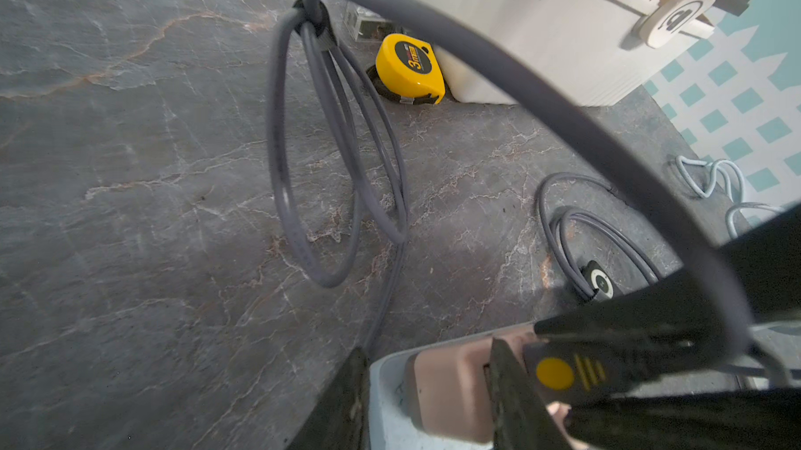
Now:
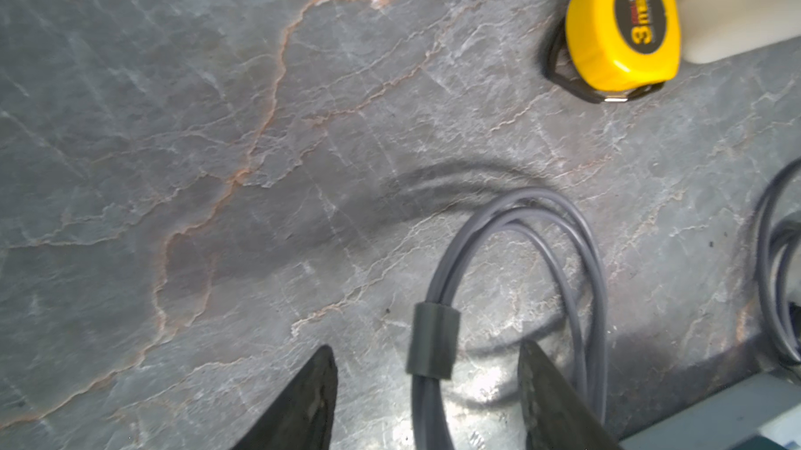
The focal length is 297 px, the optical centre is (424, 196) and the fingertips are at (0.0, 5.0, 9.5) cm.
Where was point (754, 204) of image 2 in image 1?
[531, 192]
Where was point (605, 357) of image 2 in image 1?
[421, 275]
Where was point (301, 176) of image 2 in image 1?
[151, 91]
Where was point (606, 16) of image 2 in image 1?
[391, 51]
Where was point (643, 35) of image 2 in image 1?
[416, 65]
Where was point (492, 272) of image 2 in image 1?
[314, 190]
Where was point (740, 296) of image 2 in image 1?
[537, 252]
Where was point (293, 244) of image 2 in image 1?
[122, 130]
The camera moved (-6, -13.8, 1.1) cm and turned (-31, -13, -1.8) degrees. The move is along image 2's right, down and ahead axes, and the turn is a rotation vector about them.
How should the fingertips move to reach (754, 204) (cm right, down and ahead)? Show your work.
In image 1: (531, 192)
Lens distortion: small
Without the rotation = (531, 192) rotated by (31, 13, 1.8) degrees = (650, 4)
Shift in y = 4 - 204 = -200 px
Pixels from centre = 4 - 196 = -192 px
Depth = (focal length * move down - pixels from centre * move ahead) / shift = (297 * (-13.8) - (-192) * 1.1) / (-200) = (-4098.6 - (-211.2)) / (-200) = -3887.4 / (-200) = 19.4 cm
Right of the camera = (x - centre x) * depth / focal length = (754 - 424) * 19.4 / 297 = 21.6 cm
Down from the camera = (y - centre y) * depth / focal length = (204 - 196) * 19.4 / 297 = 0.5 cm
Offset = (right, down, depth) - fingertips = (21.6, 0.5, 19.4) - (0.0, 5.0, 9.5) = (21.6, -4.5, 9.9) cm
If I closed now, would that point be between the fingertips? no
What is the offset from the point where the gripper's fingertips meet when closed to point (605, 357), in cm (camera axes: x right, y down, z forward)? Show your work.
In image 1: (421, 275)
Lens distortion: small
Without the rotation = (421, 275) rotated by (31, 13, 1.8) degrees = (491, 110)
Shift in y = 110 - 357 = -247 px
Pixels from centre = 110 - 196 = -86 px
Depth = (focal length * move down - pixels from centre * move ahead) / shift = (297 * (-13.8) - (-86) * 1.1) / (-247) = (-4098.6 - (-94.6)) / (-247) = -4004 / (-247) = 16.2 cm
Right of the camera ~ 9.8 cm
Down from the camera ~ 8.3 cm
Offset = (right, down, depth) - fingertips = (9.8, 8.3, 16.2) - (0.0, 5.0, 9.5) = (9.8, 3.3, 6.7) cm
If I closed now, would that point be between the fingertips? no
